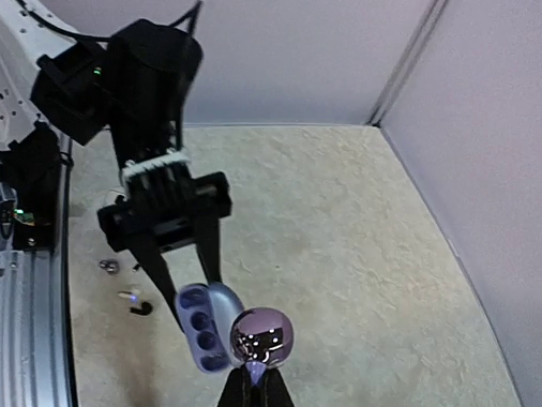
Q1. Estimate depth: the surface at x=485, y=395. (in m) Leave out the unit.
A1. 0.512

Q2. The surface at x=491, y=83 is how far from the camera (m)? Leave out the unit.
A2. 0.590

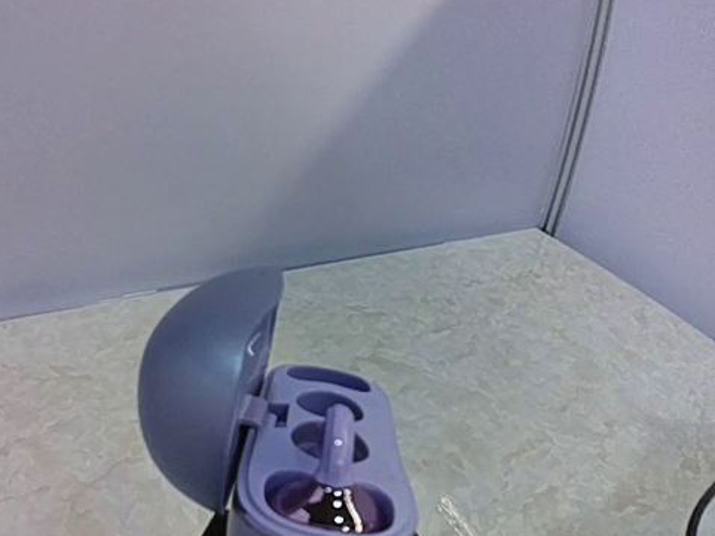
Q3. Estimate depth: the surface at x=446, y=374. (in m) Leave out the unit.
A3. 0.534

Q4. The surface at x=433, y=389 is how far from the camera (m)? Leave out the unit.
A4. 0.510

